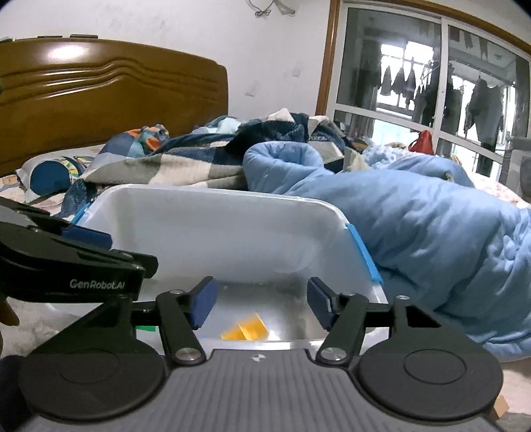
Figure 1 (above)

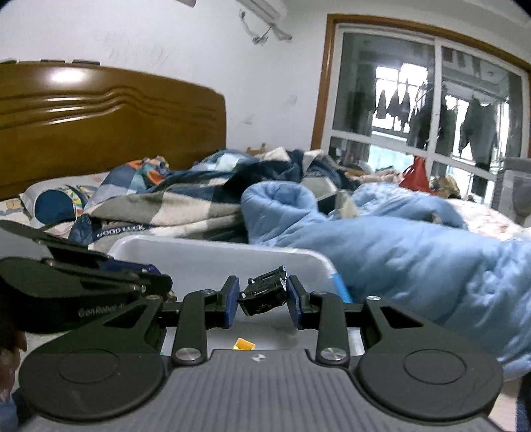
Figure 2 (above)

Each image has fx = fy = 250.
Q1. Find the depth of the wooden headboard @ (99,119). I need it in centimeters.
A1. 94.5

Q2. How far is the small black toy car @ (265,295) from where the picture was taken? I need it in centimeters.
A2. 12.7

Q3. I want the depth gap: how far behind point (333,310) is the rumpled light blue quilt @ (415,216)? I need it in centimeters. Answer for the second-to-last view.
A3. 15.8

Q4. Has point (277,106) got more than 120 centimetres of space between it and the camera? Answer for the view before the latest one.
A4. Yes.

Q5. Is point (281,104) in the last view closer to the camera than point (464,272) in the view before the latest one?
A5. No.

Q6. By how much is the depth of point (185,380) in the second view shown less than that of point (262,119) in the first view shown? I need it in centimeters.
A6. 57.6

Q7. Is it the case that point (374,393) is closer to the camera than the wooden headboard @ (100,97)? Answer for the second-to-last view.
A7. Yes.

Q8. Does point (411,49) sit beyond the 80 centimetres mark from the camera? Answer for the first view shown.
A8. Yes.

